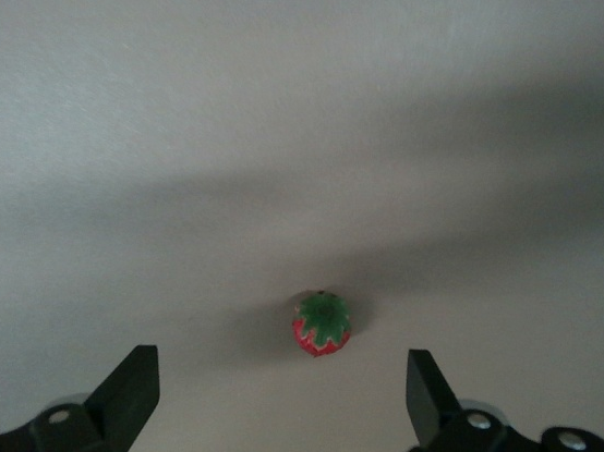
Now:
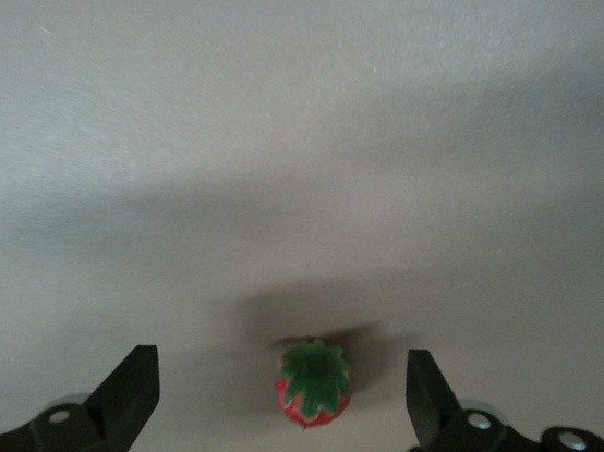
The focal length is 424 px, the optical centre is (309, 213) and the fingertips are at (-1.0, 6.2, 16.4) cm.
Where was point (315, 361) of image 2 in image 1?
[325, 306]
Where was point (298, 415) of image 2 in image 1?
[311, 345]
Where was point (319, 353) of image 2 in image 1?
[328, 301]
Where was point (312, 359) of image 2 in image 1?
[322, 305]
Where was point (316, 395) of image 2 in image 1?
[326, 330]
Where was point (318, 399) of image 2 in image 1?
[327, 333]
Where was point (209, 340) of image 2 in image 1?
[223, 298]
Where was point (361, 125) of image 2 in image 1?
[364, 131]
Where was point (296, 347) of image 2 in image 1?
[310, 297]
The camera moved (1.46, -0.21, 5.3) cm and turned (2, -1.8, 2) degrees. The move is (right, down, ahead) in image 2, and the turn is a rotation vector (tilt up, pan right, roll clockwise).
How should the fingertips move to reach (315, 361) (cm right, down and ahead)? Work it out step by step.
In image 1: (325, 306)
Lens distortion: small
Corrected for the turn = (325, 306) rotated by (-2, 1.8, -2) degrees = (342, 321)
Shift in y = 321 − 361 = -40 px
Pixels from centre = 321 − 213 = 108 px
Depth = (focal length × move down − pixels from centre × move ahead) / shift = (424 × (-0.21) − 108 × 5.3) / (-40) = (-89.04 − 572.4) / (-40) = -661.44 / (-40) = 16.5 cm
Right of the camera = (x − centre x) × depth / focal length = (315 − 309) × 16.5 / 424 = 0.2 cm
Down from the camera = (y − centre y) × depth / focal length = (361 − 213) × 16.5 / 424 = 5.8 cm
Offset = (right, down, depth) − fingertips = (0.2, 5.8, 16.5) − (-1.0, 6.2, 16.4) = (1.2, -0.4, 0.1) cm
Between the fingers? yes
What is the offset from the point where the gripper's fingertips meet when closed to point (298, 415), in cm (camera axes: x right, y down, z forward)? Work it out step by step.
In image 1: (311, 345)
Lens distortion: small
Corrected for the turn = (311, 345) rotated by (-2, 1.8, -2) degrees = (329, 361)
Shift in y = 361 − 415 = -54 px
Pixels from centre = 361 − 213 = 148 px
Depth = (focal length × move down − pixels from centre × move ahead) / shift = (424 × (-0.21) − 148 × 5.3) / (-54) = (-89.04 − 784.4) / (-54) = -873.44 / (-54) = 16.2 cm
Right of the camera = (x − centre x) × depth / focal length = (298 − 309) × 16.2 / 424 = -0.4 cm
Down from the camera = (y − centre y) × depth / focal length = (415 − 213) × 16.2 / 424 = 7.7 cm
Offset = (right, down, depth) − fingertips = (-0.4, 7.7, 16.2) − (-1.0, 6.2, 16.4) = (0.6, 1.5, -0.2) cm
Between the fingers? maybe
